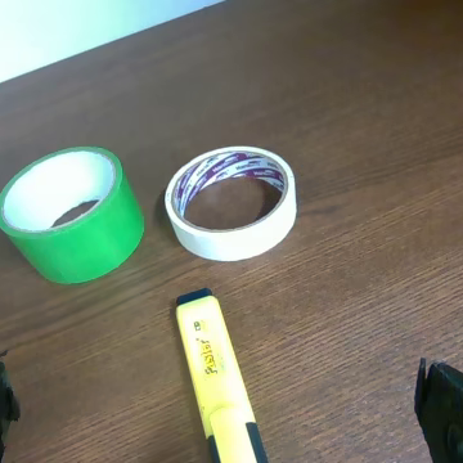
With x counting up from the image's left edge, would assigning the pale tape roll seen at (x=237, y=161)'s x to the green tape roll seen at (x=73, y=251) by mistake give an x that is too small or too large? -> Too large
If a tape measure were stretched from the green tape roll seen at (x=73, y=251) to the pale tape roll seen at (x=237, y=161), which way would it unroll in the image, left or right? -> Right
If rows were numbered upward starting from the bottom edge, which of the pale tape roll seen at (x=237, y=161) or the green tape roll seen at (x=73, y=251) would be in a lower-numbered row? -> The green tape roll
